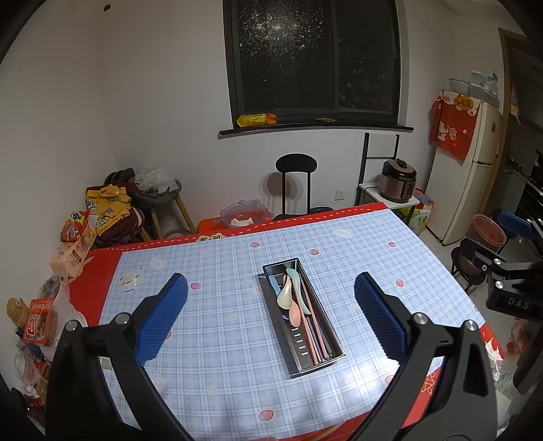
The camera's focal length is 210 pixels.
| spoons position in the image | (285, 300) |
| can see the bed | No. |
| Euclidean distance the surface at (101, 147) to the surface at (260, 279) | 122.5 cm. |
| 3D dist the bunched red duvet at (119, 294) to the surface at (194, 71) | Bunched red duvet not found. |
| the surface at (321, 303) depth (from camera) | 46.0 cm. |
